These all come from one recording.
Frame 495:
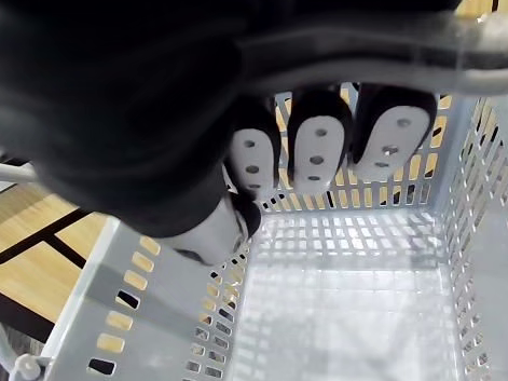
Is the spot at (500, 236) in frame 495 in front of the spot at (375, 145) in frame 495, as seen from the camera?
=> No
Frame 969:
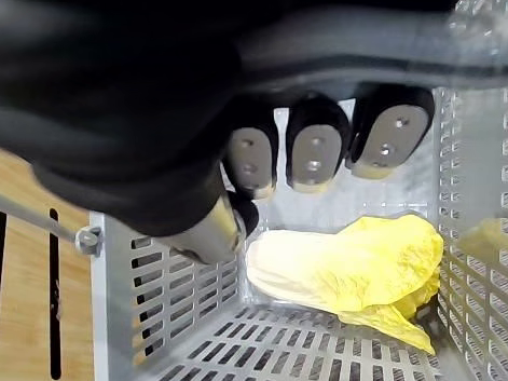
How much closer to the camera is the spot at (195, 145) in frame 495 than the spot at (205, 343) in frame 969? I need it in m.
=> 0.227
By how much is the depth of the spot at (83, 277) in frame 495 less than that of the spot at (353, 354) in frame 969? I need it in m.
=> 0.078
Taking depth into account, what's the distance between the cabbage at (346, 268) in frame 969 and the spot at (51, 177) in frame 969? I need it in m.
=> 0.300
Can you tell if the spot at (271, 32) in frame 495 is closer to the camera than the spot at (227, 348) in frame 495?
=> Yes
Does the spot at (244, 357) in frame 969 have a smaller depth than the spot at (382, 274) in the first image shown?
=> Yes
